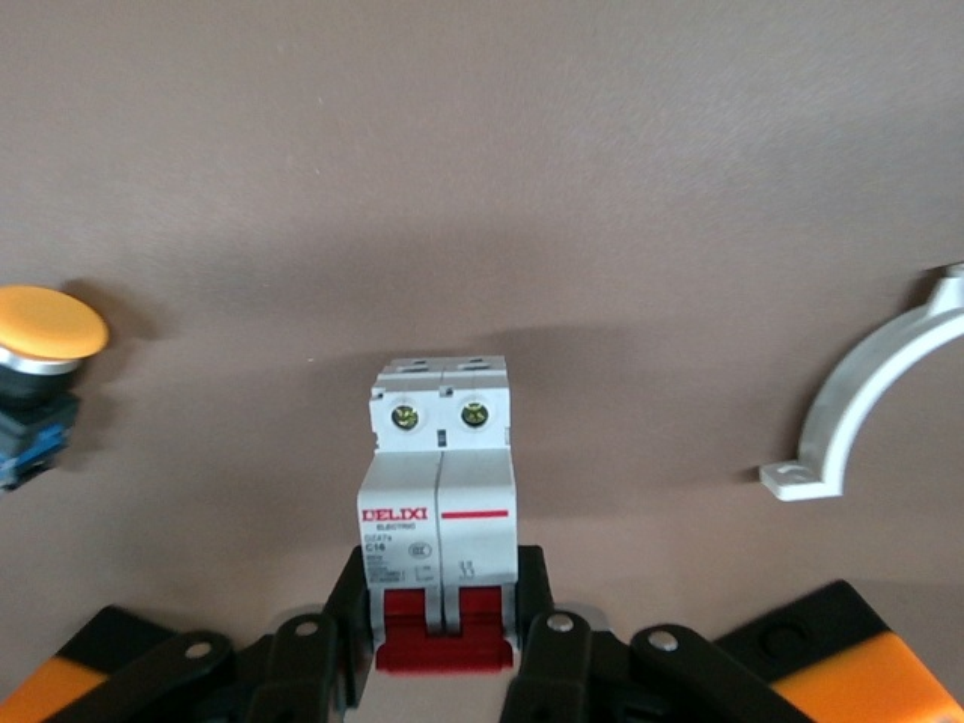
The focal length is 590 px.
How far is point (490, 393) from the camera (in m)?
0.153
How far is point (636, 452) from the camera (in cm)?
23.0
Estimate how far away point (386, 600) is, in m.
0.138
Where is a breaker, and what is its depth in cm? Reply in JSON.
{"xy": [437, 496], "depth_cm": 13.6}
